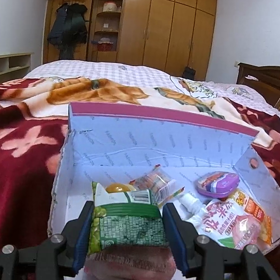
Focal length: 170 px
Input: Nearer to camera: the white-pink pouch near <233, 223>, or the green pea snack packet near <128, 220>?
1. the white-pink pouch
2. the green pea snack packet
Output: 2.
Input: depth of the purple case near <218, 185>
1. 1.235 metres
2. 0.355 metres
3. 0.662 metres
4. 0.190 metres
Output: 4.
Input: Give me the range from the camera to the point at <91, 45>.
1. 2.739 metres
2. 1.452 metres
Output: 1.
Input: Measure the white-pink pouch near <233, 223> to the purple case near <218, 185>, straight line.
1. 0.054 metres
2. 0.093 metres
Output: 1.
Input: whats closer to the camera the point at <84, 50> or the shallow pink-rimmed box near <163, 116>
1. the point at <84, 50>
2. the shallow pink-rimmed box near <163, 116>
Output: 2.
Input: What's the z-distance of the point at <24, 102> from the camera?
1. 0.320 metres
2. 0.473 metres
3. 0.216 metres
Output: 1.
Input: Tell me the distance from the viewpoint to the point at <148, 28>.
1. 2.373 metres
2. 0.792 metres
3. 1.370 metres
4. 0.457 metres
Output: 1.
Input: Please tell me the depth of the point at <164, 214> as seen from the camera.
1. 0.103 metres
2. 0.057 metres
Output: 1.
